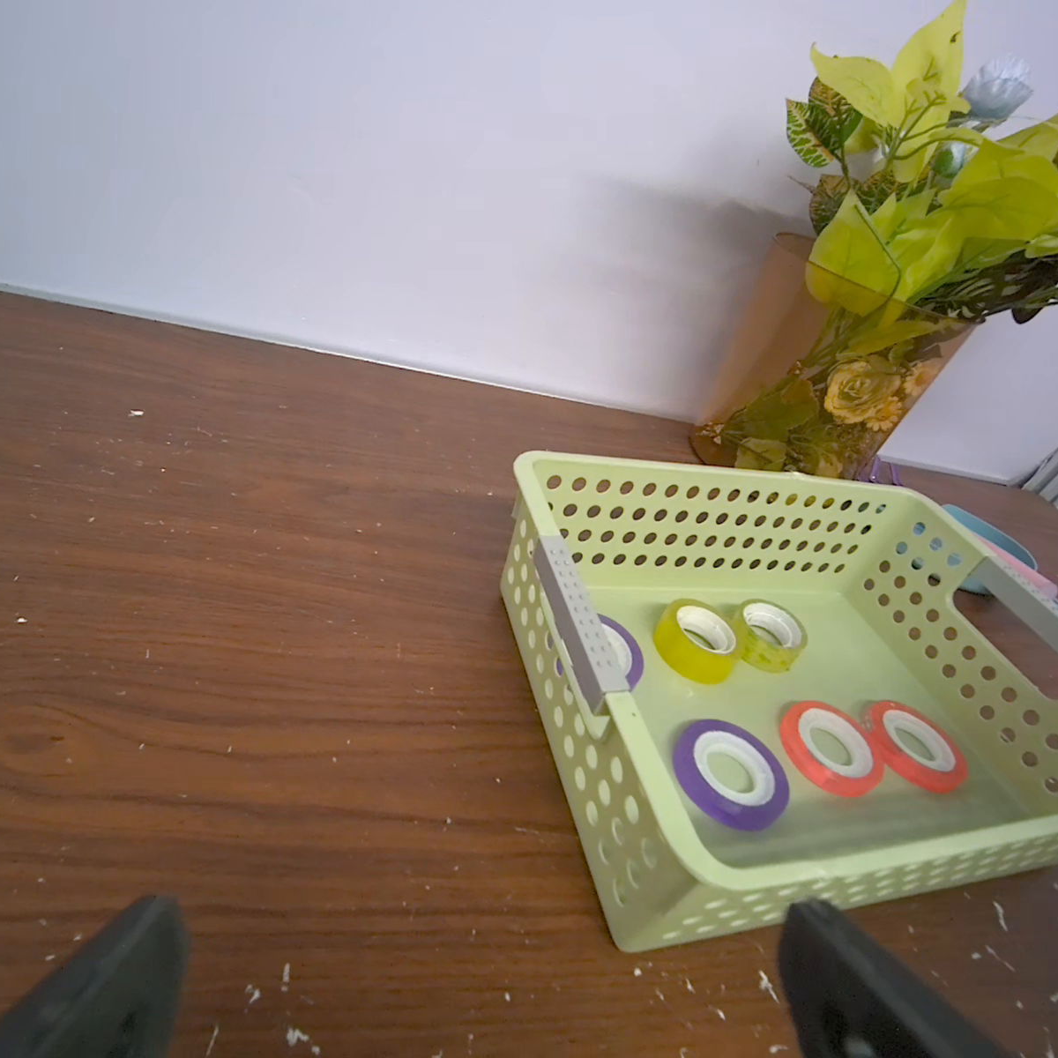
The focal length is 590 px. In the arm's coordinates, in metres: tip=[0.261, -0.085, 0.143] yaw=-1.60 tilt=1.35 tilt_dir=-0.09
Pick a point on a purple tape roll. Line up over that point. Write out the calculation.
Purple tape roll: pixel (751, 809)
Going straight down, the gripper lands: below the picture
Error right in the picture: about 0.163 m
Error up in the picture: about 0.108 m
Picture right, in the arm's axes = (cos(yaw), sin(yaw)) = (cos(-1.60), sin(-1.60)) = (-0.029, -1.000)
Picture up, in the arm's axes = (-sin(yaw), cos(yaw)) = (1.000, -0.029)
Move = error right * picture right + error up * picture up = 0.163 * (-0.029, -1.000) + 0.108 * (1.000, -0.029) = (0.103, -0.166) m
Goal = tip + move = (0.261, -0.085) + (0.103, -0.166) = (0.364, -0.251) m
Length of the move = sqrt(0.103^2 + (-0.166)^2) = 0.195 m
Lined up already (within 0.02 m)? 0.195 >= 0.02, so no
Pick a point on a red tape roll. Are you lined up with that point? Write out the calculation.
Red tape roll: pixel (845, 780)
Going straight down, the gripper lands: below the picture
Error right in the picture: about 0.226 m
Error up in the picture: about 0.132 m
Picture right, in the arm's axes = (cos(yaw), sin(yaw)) = (cos(-1.60), sin(-1.60)) = (-0.029, -1.000)
Picture up, in the arm's axes = (-sin(yaw), cos(yaw)) = (1.000, -0.029)
Move = error right * picture right + error up * picture up = 0.226 * (-0.029, -1.000) + 0.132 * (1.000, -0.029) = (0.125, -0.230) m
Goal = tip + move = (0.261, -0.085) + (0.125, -0.230) = (0.386, -0.315) m
Length of the move = sqrt(0.125^2 + (-0.230)^2) = 0.262 m
Lined up (within 0.02 m)? 0.262 >= 0.02, so no
